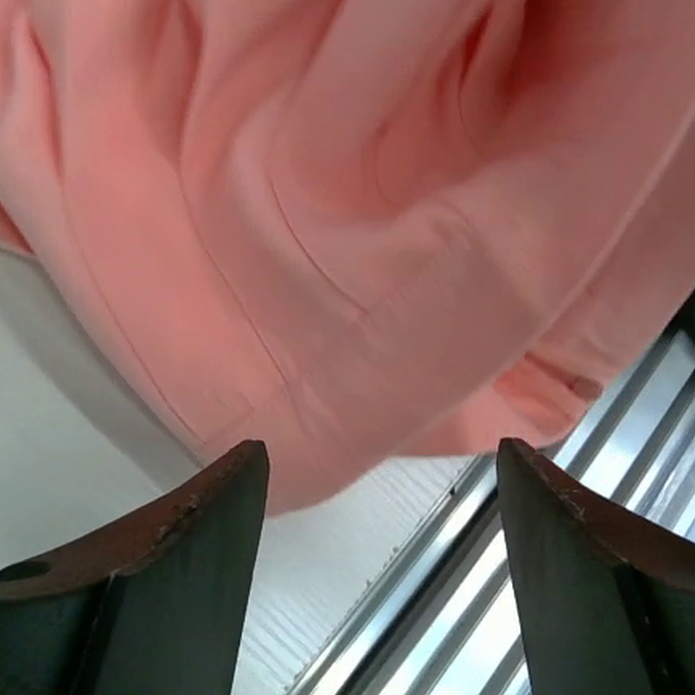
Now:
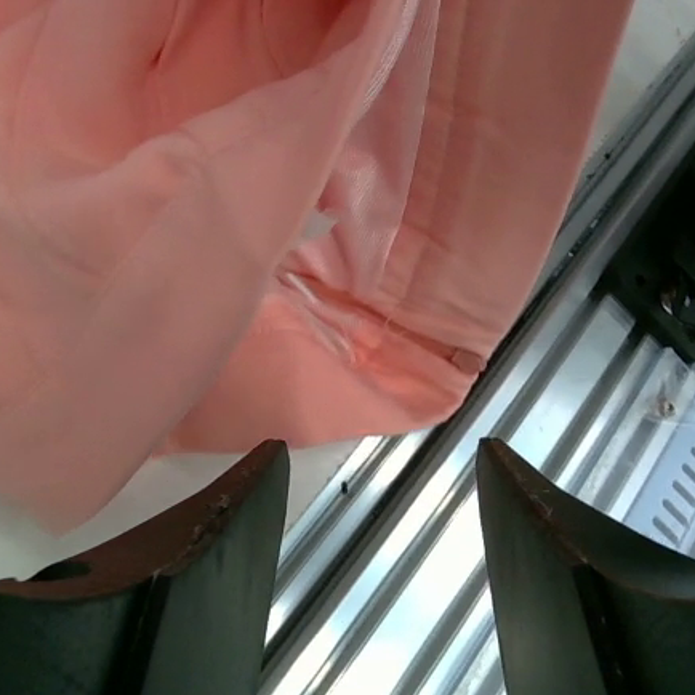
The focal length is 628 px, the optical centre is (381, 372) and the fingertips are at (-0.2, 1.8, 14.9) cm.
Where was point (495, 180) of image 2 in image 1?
[646, 247]
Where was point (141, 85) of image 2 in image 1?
[375, 158]
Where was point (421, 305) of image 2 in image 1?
[561, 340]
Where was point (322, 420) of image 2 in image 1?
[478, 432]
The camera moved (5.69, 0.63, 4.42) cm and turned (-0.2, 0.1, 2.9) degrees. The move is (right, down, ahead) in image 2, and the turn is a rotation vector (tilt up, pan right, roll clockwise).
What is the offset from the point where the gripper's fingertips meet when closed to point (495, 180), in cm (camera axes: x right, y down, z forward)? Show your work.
Same point in image 1: (646, 247)
Lens distortion: small
Corrected for the turn = (646, 247) rotated by (0.2, -0.1, -2.9) degrees = (638, 232)
Disparity in x = 638 - 495 = 143 px
Pixels from centre = 638 - 381 = 257 px
Depth = (focal length * move right - pixels from centre * move ahead) / disparity = (628 * 5.69 - 257 * 4.42) / 143 = (3573.32 - 1135.94) / 143 = 2437.38 / 143 = 17.0 cm
Right of the camera = (x - centre x) * depth / focal length = (495 - 381) * 17.0 / 628 = 3.1 cm
Down from the camera = (y - centre y) * depth / focal length = (180 - 372) * 17.0 / 628 = -5.2 cm
Offset = (right, down, depth) - fingertips = (3.1, -5.2, 17.0) - (-0.2, 1.8, 14.9) = (3.3, -7.0, 2.1) cm
Is that point where the fingertips would close? no
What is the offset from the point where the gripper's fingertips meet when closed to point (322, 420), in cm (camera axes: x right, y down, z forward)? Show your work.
Same point in image 1: (478, 432)
Lens distortion: small
Corrected for the turn = (478, 432) rotated by (0.2, -0.1, -2.9) degrees = (480, 425)
Disparity in x = 480 - 322 = 158 px
Pixels from centre = 480 - 381 = 99 px
Depth = (focal length * move right - pixels from centre * move ahead) / disparity = (628 * 5.69 - 99 * 4.42) / 158 = (3573.32 - 437.58) / 158 = 3135.74 / 158 = 19.8 cm
Right of the camera = (x - centre x) * depth / focal length = (322 - 381) * 19.8 / 628 = -1.9 cm
Down from the camera = (y - centre y) * depth / focal length = (420 - 372) * 19.8 / 628 = 1.5 cm
Offset = (right, down, depth) - fingertips = (-1.9, 1.5, 19.8) - (-0.2, 1.8, 14.9) = (-1.7, -0.3, 4.9) cm
Is that point where the fingertips would close? no
